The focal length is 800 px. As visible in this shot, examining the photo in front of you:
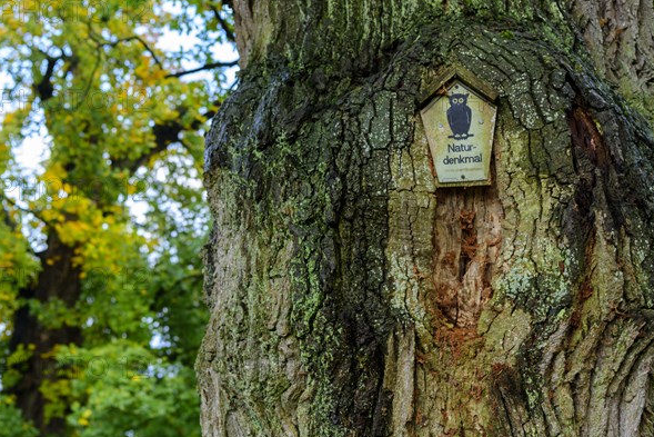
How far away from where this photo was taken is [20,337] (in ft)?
40.6

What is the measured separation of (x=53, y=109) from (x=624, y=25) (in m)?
7.83

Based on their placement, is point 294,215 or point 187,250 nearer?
point 294,215

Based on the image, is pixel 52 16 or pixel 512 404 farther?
pixel 52 16

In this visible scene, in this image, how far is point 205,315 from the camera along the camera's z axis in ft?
33.6

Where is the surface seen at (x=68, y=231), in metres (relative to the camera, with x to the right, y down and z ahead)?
(-3.70, 0.19, 11.41)

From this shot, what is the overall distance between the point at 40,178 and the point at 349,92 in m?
8.77

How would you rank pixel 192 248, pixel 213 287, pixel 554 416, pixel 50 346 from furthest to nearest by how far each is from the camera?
pixel 50 346
pixel 192 248
pixel 213 287
pixel 554 416

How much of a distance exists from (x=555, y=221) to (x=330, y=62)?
1129 mm

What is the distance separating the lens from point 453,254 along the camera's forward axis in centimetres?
288

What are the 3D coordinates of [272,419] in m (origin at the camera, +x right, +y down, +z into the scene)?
(-0.20, 0.73, 2.89)

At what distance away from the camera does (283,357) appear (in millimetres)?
2841

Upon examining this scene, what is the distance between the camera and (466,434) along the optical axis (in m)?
2.74

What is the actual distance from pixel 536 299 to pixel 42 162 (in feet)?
31.4

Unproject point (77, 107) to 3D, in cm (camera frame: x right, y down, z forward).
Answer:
(-300, -133, 959)

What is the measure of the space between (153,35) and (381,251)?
999 centimetres

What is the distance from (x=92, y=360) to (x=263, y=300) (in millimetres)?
6884

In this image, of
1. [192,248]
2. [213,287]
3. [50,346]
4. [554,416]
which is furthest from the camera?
[50,346]

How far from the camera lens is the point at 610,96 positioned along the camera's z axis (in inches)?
119

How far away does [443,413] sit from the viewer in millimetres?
2759

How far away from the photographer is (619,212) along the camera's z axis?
2.76 metres

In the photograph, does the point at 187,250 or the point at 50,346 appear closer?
the point at 187,250

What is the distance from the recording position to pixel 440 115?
2902 millimetres
